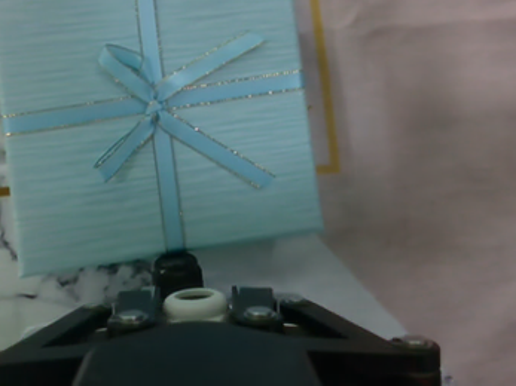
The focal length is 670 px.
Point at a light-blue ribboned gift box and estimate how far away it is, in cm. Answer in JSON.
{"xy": [147, 60], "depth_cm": 33.3}
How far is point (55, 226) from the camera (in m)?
0.33
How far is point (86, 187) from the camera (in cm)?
32.8
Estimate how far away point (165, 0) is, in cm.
33.6
